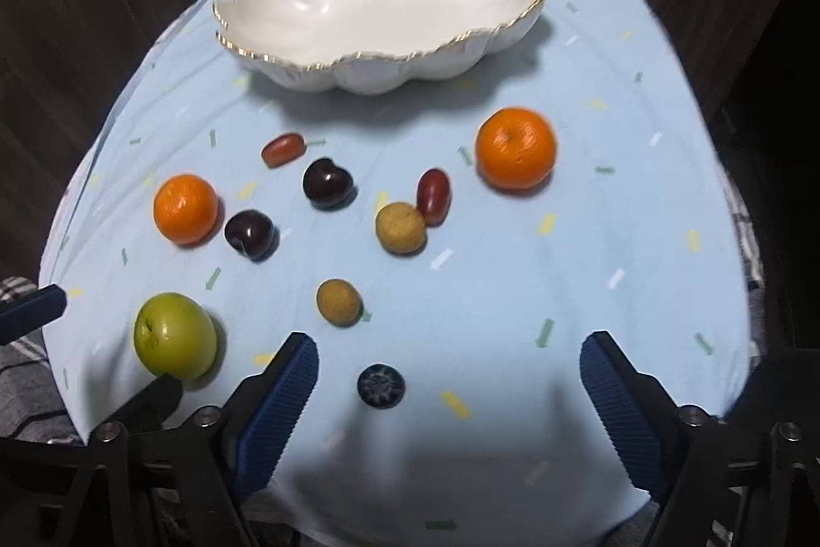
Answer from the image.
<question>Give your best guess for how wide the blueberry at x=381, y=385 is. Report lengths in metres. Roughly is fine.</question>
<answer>~0.02 metres</answer>
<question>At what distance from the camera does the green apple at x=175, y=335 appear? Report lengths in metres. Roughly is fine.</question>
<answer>~0.15 metres</answer>
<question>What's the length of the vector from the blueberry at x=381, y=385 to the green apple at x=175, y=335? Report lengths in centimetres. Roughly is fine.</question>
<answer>~11 centimetres</answer>
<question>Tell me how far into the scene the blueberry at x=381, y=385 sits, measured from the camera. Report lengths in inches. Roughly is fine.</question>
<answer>~7 inches</answer>
